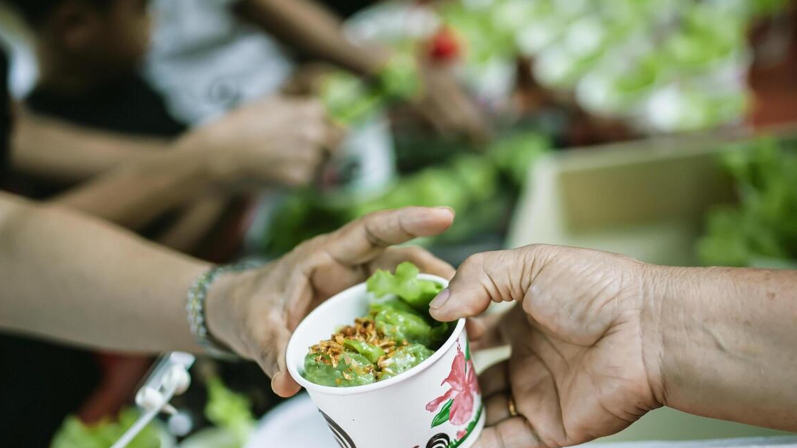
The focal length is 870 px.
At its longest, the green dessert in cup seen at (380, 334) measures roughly 3 inches.
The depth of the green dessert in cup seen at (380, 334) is 17 inches.
